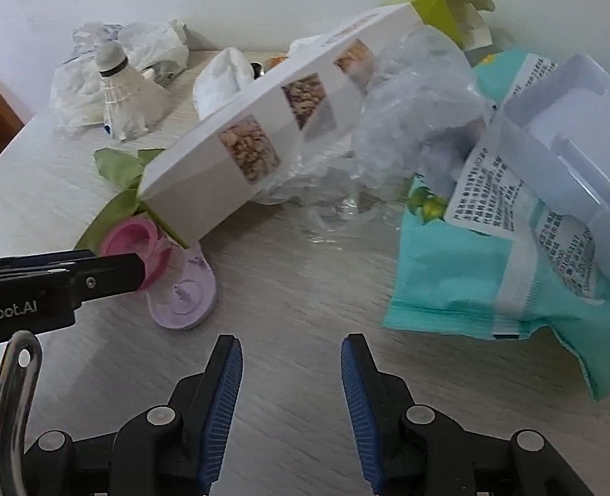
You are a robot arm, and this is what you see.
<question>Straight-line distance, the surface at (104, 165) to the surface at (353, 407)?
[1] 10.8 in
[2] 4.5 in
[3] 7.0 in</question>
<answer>[1] 10.8 in</answer>
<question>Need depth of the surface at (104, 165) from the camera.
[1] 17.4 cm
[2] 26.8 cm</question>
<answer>[2] 26.8 cm</answer>
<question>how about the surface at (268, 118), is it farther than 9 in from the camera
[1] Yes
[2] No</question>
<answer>[2] No</answer>
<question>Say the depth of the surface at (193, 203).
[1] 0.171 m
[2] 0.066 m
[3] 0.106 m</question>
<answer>[1] 0.171 m</answer>
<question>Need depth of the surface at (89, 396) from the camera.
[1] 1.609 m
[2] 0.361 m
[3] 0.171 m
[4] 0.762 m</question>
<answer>[3] 0.171 m</answer>
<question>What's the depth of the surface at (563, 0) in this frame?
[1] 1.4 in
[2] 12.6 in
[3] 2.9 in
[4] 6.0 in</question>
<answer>[4] 6.0 in</answer>
